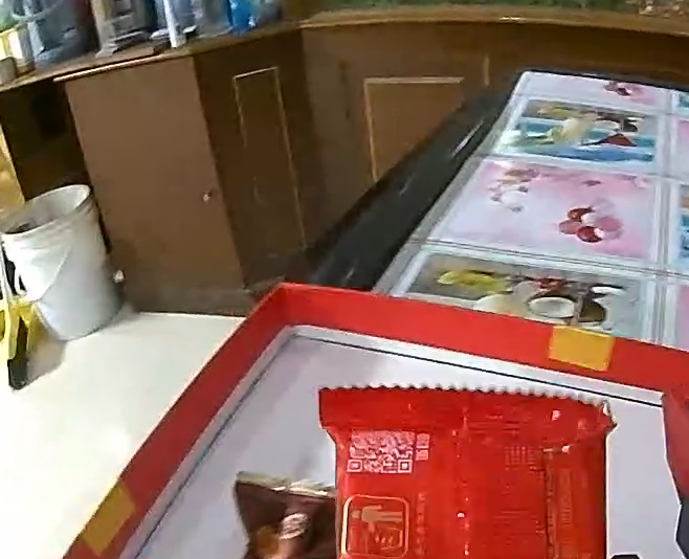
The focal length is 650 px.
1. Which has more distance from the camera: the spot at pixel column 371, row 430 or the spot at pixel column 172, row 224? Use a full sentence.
Between the spot at pixel column 172, row 224 and the spot at pixel column 371, row 430, the greater distance from the camera belongs to the spot at pixel column 172, row 224.
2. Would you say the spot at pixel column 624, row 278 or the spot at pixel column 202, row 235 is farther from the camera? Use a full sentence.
Between the spot at pixel column 624, row 278 and the spot at pixel column 202, row 235, the one lying at greater depth is the spot at pixel column 202, row 235.
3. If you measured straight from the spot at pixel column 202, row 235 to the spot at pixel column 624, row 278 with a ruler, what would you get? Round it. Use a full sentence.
The spot at pixel column 202, row 235 and the spot at pixel column 624, row 278 are 5 feet apart.
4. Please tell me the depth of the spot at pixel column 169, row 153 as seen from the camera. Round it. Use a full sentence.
The scene depth at the spot at pixel column 169, row 153 is 5 feet.
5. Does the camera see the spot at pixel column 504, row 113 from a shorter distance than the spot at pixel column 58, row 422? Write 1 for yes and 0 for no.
1
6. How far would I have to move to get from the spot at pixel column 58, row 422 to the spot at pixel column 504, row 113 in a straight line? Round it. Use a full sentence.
The spot at pixel column 58, row 422 and the spot at pixel column 504, row 113 sit about 4 feet from each other.
